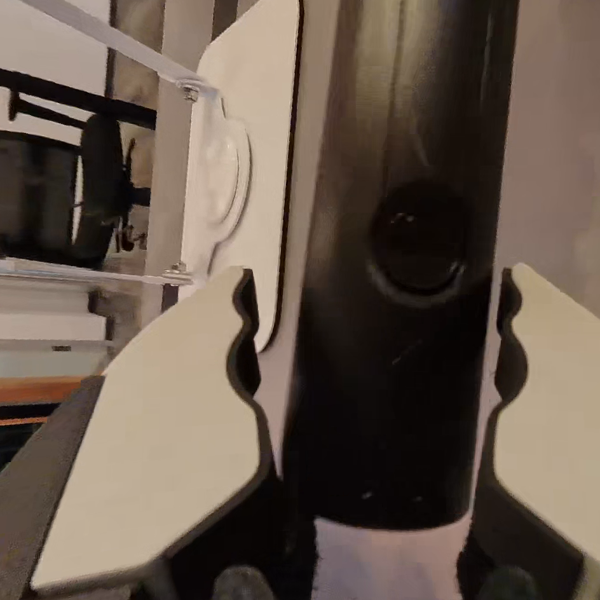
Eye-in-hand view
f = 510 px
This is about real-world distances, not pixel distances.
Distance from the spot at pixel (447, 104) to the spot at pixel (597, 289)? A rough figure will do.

8 centimetres

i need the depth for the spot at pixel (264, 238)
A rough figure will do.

32 centimetres

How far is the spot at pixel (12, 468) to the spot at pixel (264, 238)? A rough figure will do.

25 centimetres

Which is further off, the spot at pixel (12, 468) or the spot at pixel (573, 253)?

the spot at pixel (573, 253)

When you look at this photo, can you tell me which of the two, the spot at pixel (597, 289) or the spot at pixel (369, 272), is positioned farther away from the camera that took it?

the spot at pixel (597, 289)

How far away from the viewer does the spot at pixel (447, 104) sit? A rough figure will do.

11 centimetres

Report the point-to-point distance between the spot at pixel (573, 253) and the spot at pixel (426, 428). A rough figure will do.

8 centimetres

